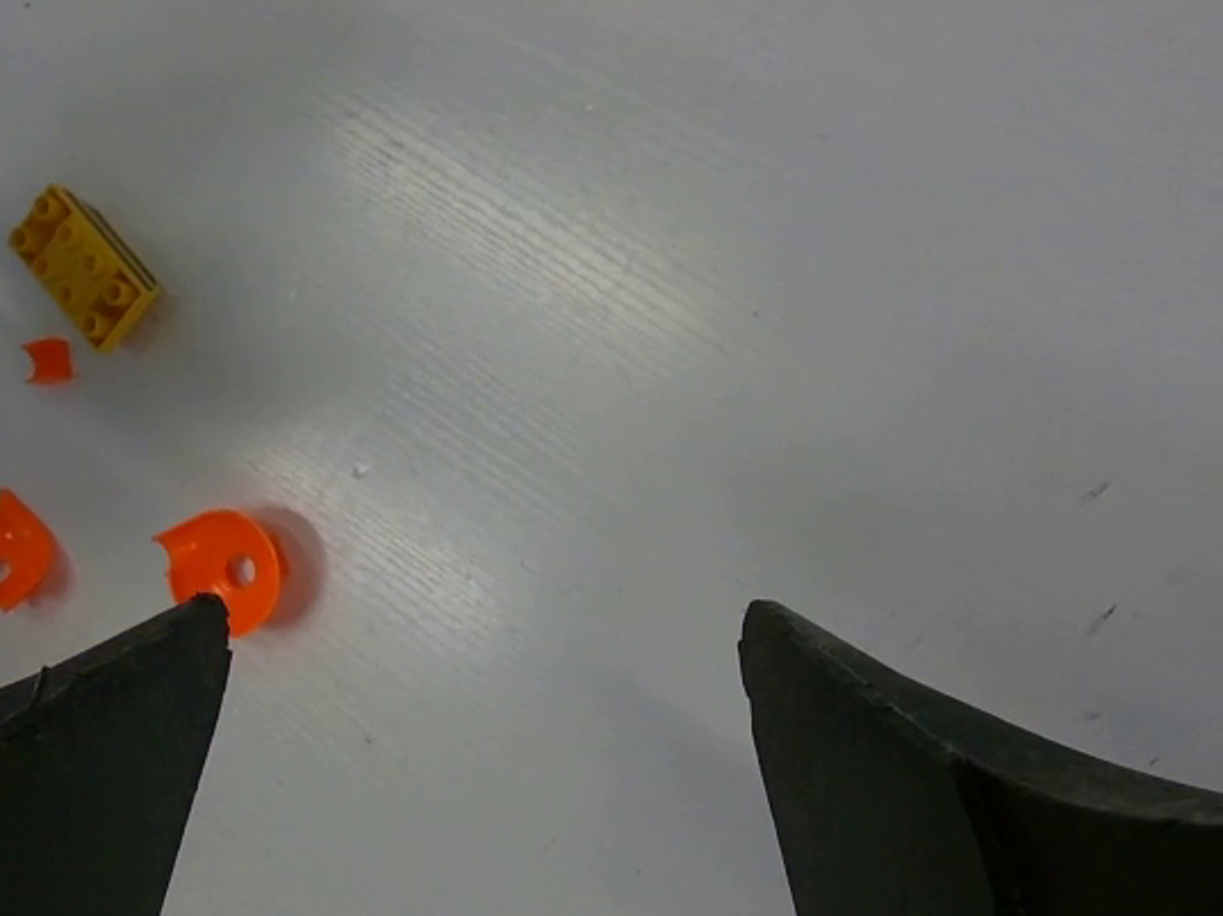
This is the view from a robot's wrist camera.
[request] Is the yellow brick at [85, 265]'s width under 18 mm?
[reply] no
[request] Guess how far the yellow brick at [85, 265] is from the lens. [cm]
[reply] 33.7
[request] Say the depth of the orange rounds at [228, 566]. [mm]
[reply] 340
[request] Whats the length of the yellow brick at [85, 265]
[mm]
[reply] 64
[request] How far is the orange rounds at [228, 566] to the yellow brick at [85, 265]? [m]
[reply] 0.126
